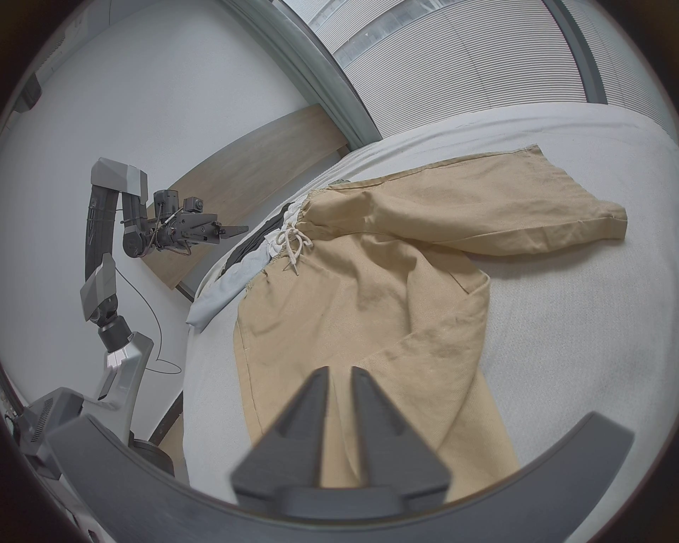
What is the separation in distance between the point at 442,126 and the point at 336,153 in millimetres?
865

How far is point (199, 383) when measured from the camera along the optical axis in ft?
0.72

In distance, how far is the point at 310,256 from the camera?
30.1 cm

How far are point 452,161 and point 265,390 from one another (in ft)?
1.38

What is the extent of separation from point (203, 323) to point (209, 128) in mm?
1076

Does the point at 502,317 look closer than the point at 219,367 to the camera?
Yes

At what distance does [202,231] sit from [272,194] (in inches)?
30.82

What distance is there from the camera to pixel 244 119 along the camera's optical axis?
2.696ft

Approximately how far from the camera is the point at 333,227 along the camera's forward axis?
0.26m

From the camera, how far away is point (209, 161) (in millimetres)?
744

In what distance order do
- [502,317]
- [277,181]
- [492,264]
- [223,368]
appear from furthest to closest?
1. [277,181]
2. [223,368]
3. [492,264]
4. [502,317]

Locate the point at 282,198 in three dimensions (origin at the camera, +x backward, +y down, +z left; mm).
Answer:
(-1017, -442, 333)

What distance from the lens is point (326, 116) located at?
1075mm

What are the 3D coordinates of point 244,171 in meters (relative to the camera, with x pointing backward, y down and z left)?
(-0.859, -0.556, 0.515)

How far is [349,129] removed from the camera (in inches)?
42.62

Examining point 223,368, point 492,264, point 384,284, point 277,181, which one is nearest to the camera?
point 492,264

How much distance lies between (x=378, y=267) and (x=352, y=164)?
0.74 metres

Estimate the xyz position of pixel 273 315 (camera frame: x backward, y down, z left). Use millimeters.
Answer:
(-237, 57, 88)

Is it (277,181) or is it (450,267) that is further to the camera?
(277,181)

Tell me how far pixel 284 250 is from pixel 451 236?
0.974ft

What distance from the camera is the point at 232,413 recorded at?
148mm

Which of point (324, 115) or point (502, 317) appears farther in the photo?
point (324, 115)

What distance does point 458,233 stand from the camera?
11.6 cm
